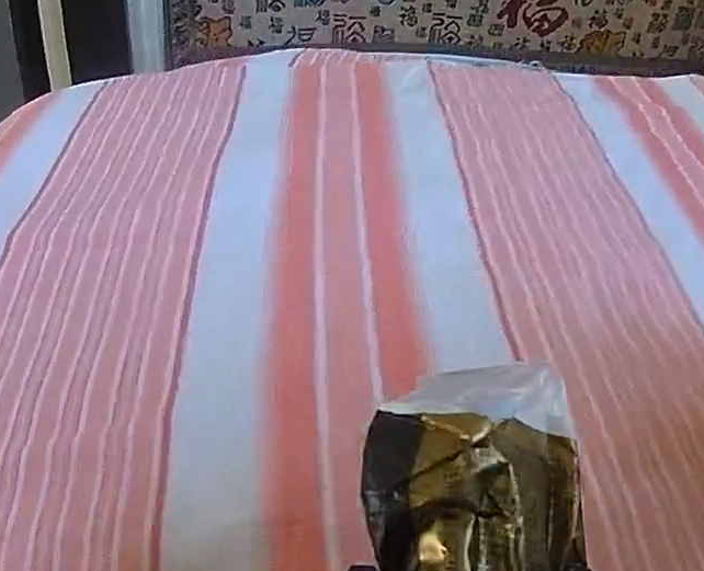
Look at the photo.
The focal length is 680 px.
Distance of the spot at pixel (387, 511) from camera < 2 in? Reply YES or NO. NO
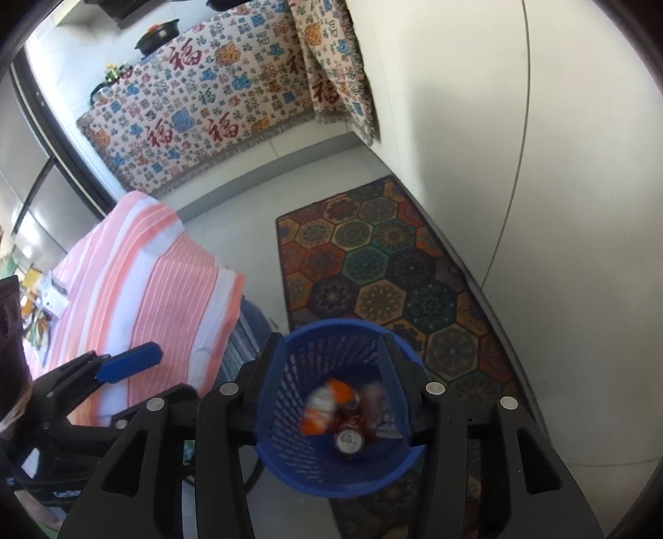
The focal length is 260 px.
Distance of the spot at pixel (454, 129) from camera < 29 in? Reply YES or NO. YES
